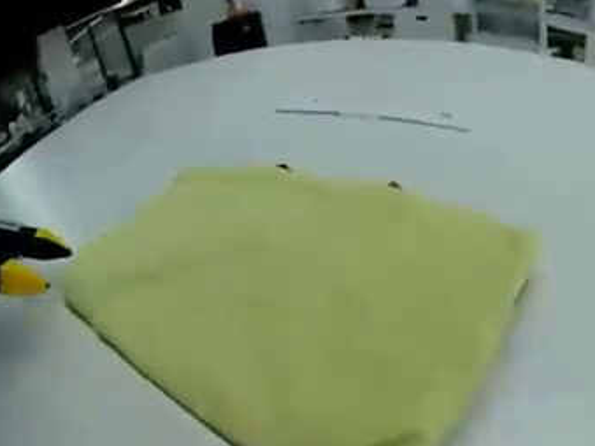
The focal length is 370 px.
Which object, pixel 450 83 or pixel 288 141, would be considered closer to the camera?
pixel 288 141

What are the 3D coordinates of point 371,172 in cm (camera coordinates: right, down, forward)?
(6.5, -4.7, 33.3)

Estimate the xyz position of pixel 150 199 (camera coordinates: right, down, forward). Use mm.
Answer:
(-171, -34, 410)

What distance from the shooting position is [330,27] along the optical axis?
8.668 feet

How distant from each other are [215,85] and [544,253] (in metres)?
0.845

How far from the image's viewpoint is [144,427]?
0.175 m

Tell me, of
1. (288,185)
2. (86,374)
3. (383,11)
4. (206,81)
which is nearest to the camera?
(86,374)

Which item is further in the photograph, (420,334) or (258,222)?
(258,222)

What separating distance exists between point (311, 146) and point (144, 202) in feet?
0.650

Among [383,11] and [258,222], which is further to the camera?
[383,11]

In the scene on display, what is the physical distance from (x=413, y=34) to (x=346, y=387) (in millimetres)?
2421

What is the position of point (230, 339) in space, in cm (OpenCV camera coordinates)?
(-4.1, 6.8, 21.2)

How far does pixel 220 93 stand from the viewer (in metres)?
0.761

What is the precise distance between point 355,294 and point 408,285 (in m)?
0.031

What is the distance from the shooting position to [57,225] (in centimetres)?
46.0

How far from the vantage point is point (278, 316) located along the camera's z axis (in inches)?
8.50

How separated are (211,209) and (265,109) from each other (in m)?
0.288

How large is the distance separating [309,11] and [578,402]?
3.022 metres

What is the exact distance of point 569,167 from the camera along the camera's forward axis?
0.287 metres

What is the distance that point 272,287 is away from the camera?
0.236 m

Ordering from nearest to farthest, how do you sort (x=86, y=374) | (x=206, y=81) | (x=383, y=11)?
(x=86, y=374) → (x=206, y=81) → (x=383, y=11)

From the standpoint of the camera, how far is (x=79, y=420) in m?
0.189

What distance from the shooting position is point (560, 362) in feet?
0.474
